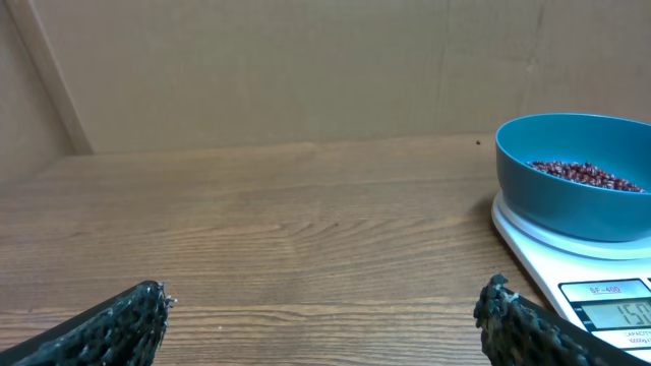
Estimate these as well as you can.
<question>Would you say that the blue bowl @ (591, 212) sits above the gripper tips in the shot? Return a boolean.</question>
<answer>true</answer>
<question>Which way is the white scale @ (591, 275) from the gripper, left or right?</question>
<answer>right</answer>
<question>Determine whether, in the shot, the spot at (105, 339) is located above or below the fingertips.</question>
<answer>below</answer>
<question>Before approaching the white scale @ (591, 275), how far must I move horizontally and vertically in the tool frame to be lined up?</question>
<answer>218 mm right, then 114 mm down</answer>
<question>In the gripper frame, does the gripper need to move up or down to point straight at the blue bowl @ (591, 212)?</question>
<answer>down</answer>
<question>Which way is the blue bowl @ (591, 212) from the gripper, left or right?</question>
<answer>right</answer>
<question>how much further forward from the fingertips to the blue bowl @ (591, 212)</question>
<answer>153 mm</answer>
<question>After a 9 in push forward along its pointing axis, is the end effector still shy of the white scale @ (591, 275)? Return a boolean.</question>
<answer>false</answer>
